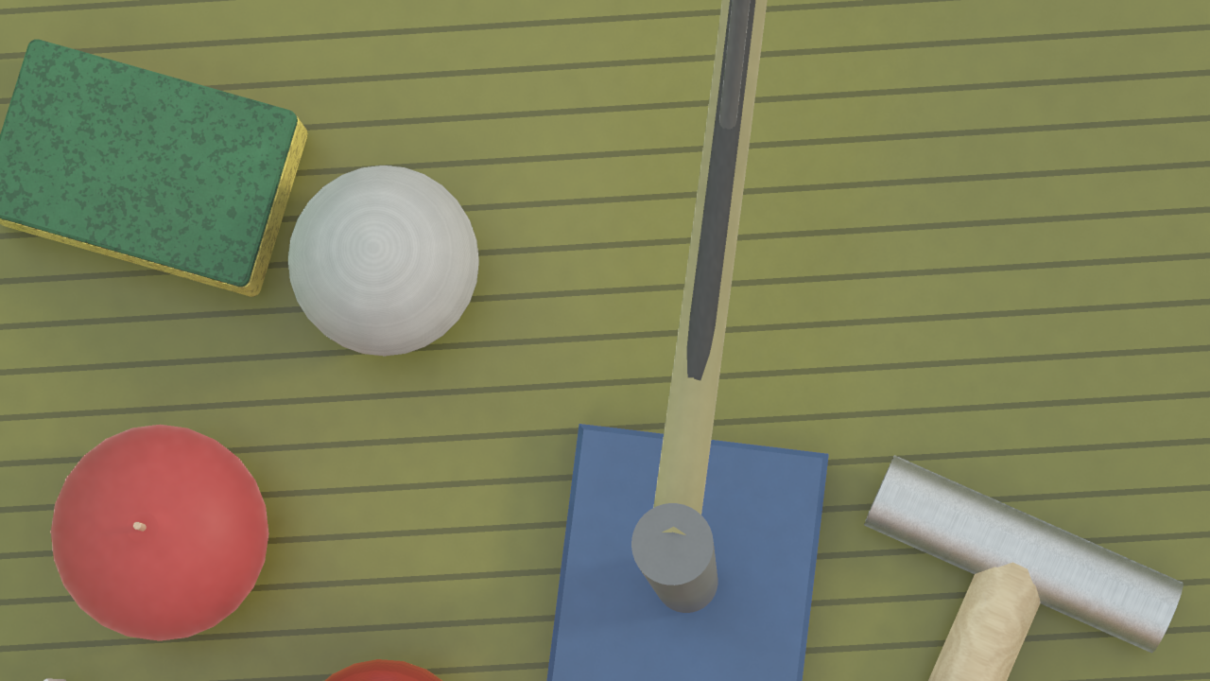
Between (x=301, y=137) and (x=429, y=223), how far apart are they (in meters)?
0.078

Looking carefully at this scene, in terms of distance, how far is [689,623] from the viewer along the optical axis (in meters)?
1.163

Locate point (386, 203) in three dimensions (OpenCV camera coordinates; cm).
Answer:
(-7.5, -4.7, 113.5)

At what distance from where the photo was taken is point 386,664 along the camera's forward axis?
1.141 metres

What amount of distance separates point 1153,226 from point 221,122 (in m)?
0.335

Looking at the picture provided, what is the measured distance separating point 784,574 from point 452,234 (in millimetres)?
167

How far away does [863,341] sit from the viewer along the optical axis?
1187 mm

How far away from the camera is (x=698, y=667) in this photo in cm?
116.1

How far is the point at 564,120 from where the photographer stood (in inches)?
47.23

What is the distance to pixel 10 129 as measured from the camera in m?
1.172

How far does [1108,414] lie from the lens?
1180 mm

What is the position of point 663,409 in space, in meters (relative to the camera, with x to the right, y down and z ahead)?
(0.021, 0.025, 1.187)

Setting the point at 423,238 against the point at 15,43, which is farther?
the point at 15,43

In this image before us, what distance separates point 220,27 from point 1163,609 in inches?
15.66

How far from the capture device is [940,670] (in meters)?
1.153
